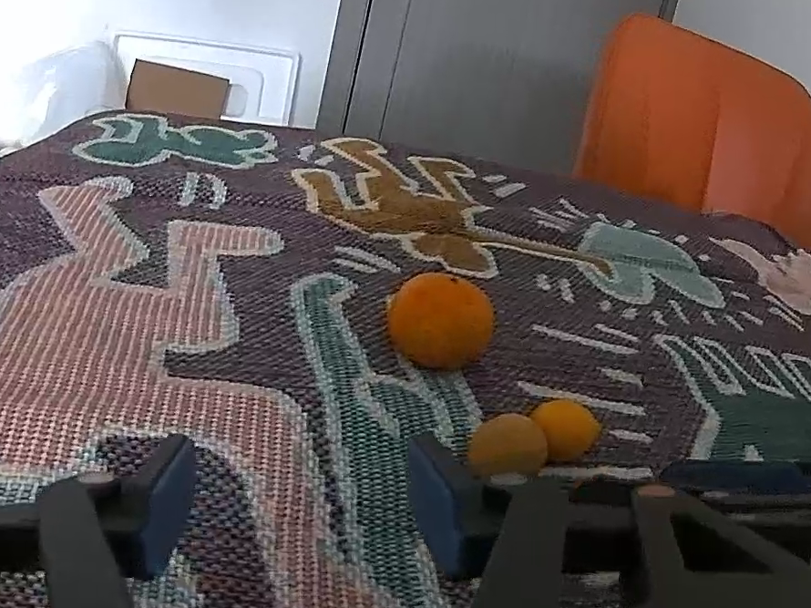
Prompt: Discarding the one that sits lower in the picture, which of the small yellow-orange fruit at x=507, y=442 or the large orange at x=441, y=318 is kept?
Response: the large orange

Prompt: Compared with the large orange at x=441, y=318, does the small yellow-orange fruit at x=507, y=442 have more room between it and the photo's top edge?
Response: yes

